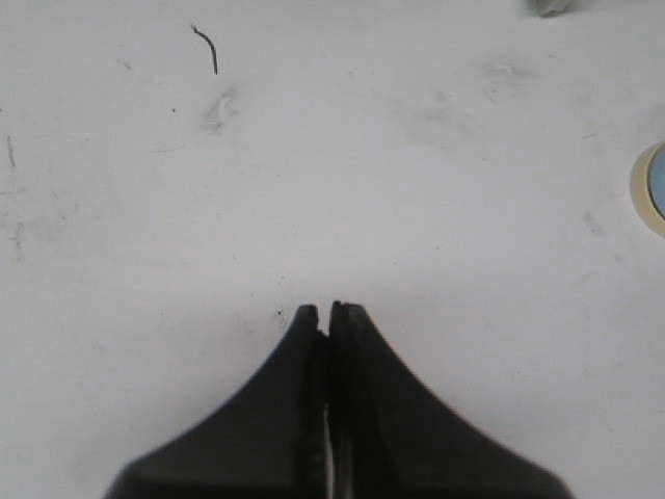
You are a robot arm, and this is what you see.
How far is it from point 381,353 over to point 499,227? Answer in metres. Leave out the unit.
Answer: 0.220
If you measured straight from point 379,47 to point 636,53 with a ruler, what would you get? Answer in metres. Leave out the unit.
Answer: 0.161
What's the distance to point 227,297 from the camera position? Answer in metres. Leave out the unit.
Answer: 0.280
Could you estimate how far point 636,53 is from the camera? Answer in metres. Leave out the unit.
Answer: 0.321
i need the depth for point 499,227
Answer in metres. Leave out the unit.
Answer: 0.295
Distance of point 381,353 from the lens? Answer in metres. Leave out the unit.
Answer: 0.094
